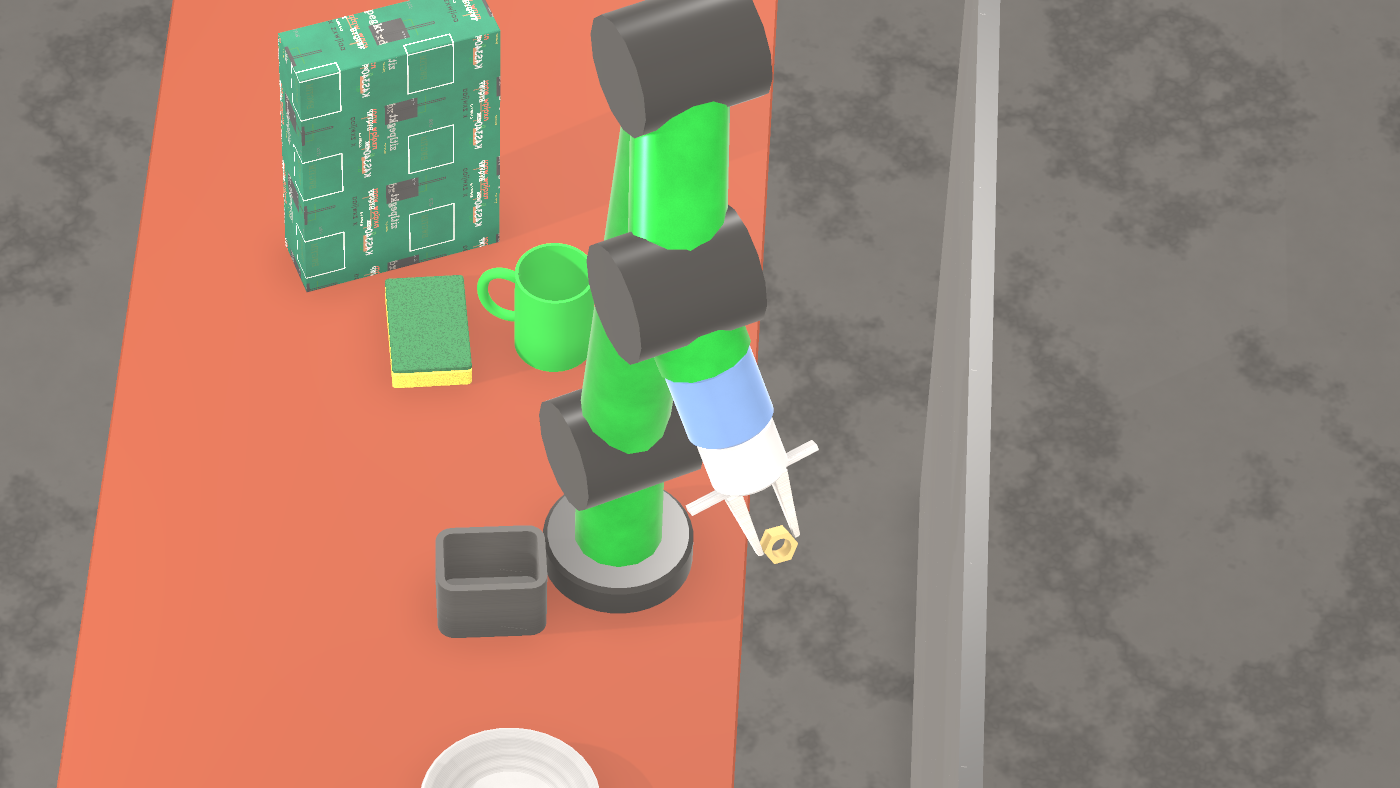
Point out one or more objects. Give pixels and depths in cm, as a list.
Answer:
- mug [547, 306]: 529.4 cm
- nut [784, 551]: 479.6 cm

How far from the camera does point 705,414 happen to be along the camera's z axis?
4.68m

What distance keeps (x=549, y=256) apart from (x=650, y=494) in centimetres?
32.5

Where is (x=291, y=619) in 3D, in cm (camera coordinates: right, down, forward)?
(-35.7, 19.7, 517.1)

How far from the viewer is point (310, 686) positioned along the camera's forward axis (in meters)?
5.12

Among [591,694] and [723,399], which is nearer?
[723,399]

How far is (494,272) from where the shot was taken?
5.33 metres

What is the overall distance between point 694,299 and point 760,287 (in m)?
0.06

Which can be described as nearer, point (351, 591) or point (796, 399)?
point (351, 591)

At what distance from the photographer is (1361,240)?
21.658 ft

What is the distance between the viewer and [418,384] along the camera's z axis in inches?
210.27

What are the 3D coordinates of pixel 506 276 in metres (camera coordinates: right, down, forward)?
(-0.174, -0.106, 5.327)

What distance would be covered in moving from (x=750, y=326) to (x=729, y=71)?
0.84 metres

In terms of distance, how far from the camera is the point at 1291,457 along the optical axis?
20.983ft

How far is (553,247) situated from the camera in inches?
210.08

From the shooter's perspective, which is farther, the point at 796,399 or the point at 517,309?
the point at 796,399

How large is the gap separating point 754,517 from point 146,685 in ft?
4.33

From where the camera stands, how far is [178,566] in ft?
17.08
